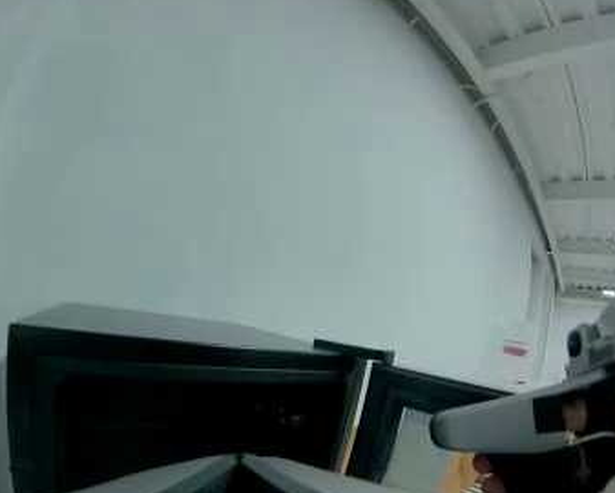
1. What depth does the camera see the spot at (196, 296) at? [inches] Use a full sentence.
From the viewpoint of this photo, the spot at (196, 296) is 21.2 in away.
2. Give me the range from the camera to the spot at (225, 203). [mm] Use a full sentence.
In this image, the depth of the spot at (225, 203) is roughly 611 mm.
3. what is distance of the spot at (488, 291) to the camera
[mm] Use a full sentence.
The spot at (488, 291) is at a depth of 1752 mm.
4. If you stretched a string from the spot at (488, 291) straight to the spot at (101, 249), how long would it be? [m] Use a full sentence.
Taking depth into account, the spot at (488, 291) and the spot at (101, 249) are 2.072 m apart.
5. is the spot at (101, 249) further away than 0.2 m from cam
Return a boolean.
True
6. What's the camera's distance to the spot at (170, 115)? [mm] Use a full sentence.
In this image, the depth of the spot at (170, 115) is roughly 550 mm.
